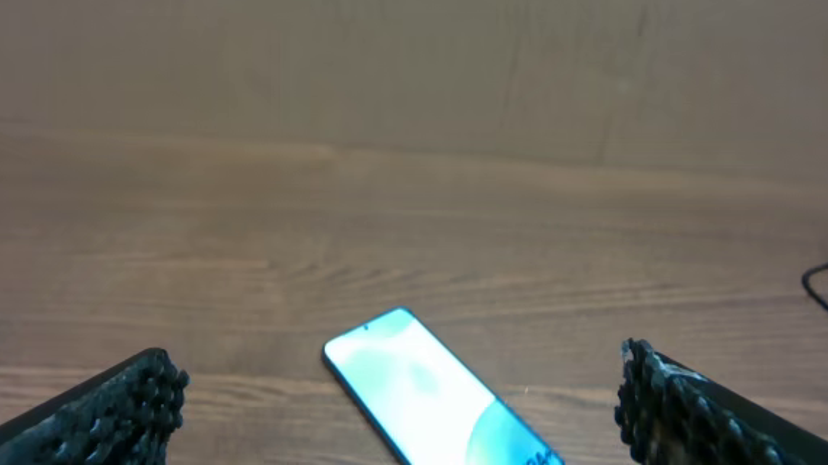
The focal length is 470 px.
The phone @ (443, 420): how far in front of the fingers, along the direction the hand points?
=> 5.0 in in the pointing direction.
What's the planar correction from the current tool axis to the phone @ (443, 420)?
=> The gripper should go 0.9 in right and 6.7 in down.
